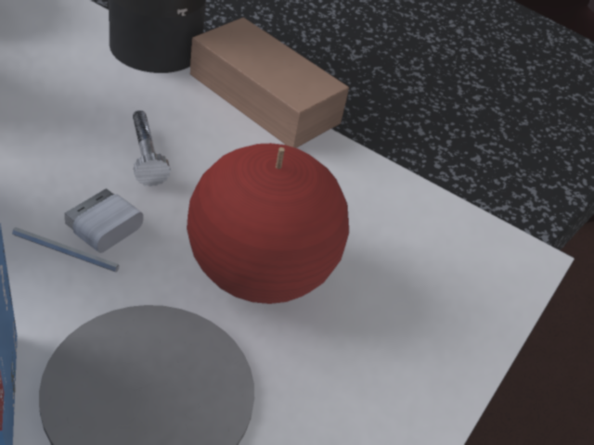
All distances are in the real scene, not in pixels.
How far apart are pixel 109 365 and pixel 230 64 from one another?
208 mm

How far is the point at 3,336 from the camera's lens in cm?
30.0

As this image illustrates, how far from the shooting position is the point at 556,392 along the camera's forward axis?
143.4 centimetres

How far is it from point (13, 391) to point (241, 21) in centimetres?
28.2

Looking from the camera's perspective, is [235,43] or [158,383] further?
[235,43]

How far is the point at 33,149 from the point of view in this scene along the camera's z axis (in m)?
0.44

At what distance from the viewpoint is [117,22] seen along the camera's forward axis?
494mm

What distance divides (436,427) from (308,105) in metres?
0.20

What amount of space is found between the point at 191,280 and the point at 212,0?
0.882 ft

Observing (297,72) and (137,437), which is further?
(297,72)

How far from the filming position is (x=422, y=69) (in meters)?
0.56

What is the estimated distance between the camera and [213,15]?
570 mm

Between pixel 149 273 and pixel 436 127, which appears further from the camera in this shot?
pixel 436 127

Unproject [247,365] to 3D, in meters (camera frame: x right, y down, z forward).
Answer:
(-0.022, 0.064, 0.358)

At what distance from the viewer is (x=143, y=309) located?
0.37m

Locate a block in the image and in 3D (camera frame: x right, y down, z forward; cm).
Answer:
[268, 82], at (-1.7, -8.2, 47.2)

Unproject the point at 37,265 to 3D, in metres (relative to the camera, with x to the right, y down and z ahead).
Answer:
(-0.124, 0.021, 0.385)

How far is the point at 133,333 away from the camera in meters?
0.36
